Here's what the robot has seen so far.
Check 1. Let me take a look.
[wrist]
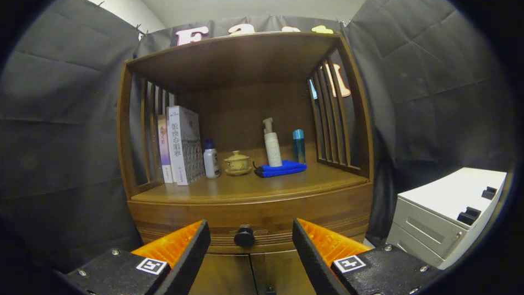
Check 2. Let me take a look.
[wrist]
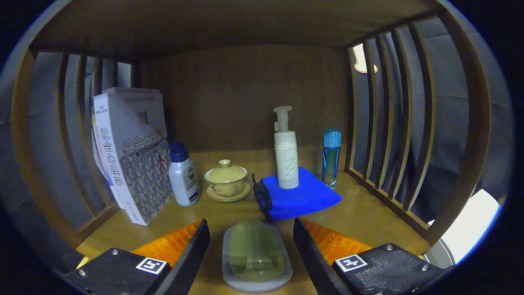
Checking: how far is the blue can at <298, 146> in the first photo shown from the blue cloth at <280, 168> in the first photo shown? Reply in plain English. They're about 124 mm apart.
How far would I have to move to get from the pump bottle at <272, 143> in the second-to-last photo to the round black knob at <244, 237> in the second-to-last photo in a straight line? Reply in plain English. Around 370 mm.
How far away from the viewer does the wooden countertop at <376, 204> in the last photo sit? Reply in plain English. Estimated at 272 mm.
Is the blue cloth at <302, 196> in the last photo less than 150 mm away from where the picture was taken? no
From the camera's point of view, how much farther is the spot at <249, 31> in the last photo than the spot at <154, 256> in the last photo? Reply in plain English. Roughly 198 mm farther from the camera.
